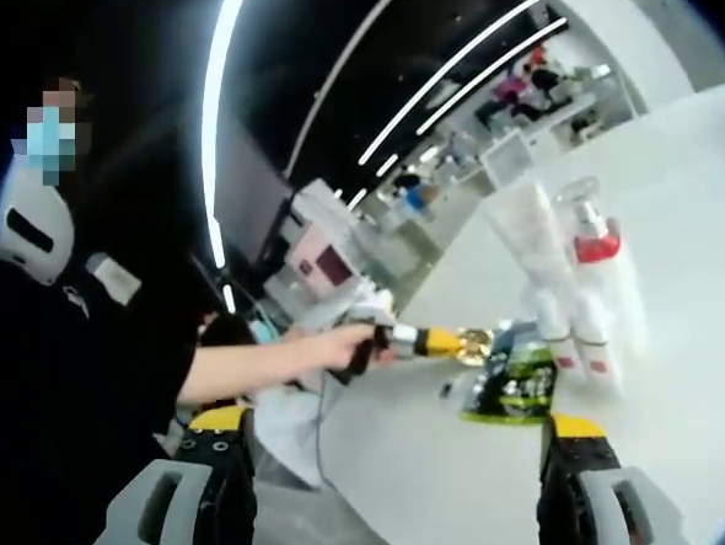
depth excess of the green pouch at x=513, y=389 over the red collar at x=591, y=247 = 10.3 cm
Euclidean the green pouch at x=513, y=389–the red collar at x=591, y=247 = 18.0 cm
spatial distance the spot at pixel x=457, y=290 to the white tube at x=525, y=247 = 40.3 cm
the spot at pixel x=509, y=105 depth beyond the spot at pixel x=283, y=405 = 266.9 cm
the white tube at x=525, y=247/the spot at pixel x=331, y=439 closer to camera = the white tube at x=525, y=247
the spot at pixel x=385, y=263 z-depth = 402.6 cm
